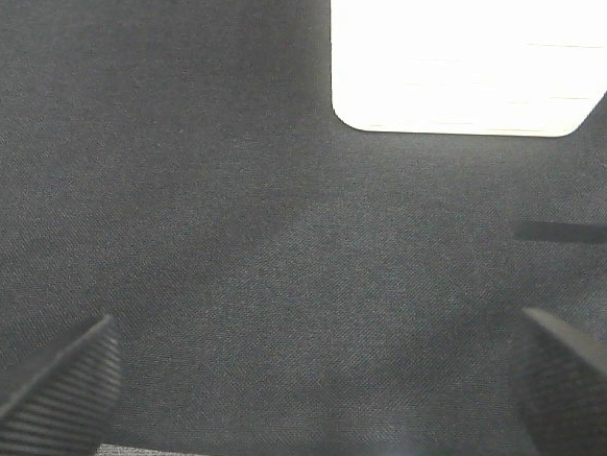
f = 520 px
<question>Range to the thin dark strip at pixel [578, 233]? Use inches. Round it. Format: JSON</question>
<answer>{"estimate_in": 15}</answer>
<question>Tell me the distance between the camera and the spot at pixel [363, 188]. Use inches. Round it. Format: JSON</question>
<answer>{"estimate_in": 16}</answer>
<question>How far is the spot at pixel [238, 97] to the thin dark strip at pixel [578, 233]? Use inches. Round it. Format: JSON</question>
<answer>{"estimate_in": 12}</answer>
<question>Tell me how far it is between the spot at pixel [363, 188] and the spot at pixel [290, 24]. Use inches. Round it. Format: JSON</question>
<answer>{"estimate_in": 8}</answer>
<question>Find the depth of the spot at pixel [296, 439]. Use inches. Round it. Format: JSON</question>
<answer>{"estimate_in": 12}</answer>
